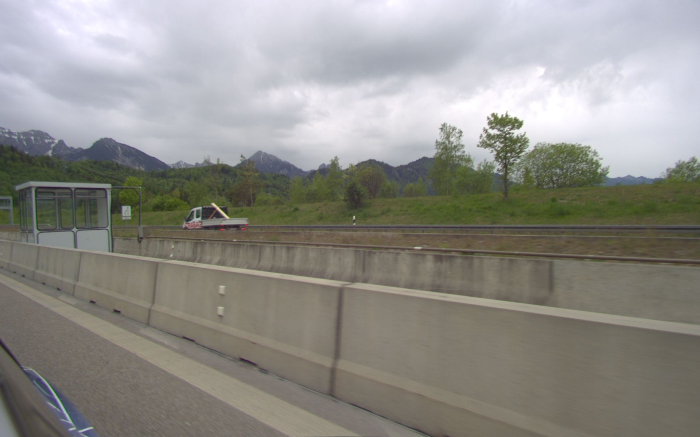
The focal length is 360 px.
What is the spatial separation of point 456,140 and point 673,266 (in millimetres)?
36928

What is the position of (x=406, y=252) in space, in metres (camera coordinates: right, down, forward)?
(1.19, 0.67, 6.98)

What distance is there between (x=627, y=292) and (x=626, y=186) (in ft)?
87.5

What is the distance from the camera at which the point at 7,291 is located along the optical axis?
801 cm

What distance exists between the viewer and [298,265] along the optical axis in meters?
8.84

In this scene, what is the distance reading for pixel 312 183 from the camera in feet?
166

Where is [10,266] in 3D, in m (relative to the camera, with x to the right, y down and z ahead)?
(-10.34, 1.48, 11.25)

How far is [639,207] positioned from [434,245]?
67.3ft

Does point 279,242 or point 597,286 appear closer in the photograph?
point 597,286

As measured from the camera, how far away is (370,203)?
35.9 m

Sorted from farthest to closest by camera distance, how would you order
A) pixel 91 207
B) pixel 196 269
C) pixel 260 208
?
pixel 260 208 > pixel 91 207 > pixel 196 269

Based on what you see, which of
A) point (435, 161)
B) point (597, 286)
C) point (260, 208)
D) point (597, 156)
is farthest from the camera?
point (260, 208)

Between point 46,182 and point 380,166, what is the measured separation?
3261 cm

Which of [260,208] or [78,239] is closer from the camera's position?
[78,239]

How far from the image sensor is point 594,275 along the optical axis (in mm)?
5112

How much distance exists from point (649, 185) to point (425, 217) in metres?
15.3

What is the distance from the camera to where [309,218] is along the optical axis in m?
36.8

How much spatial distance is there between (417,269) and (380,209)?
27377mm

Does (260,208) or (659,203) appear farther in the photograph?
(260,208)

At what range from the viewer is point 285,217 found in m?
39.3

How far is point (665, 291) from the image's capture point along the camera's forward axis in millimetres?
4654

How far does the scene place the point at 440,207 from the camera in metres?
30.1

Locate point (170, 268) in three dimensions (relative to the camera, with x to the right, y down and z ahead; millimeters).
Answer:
(-5644, 1624, 11803)
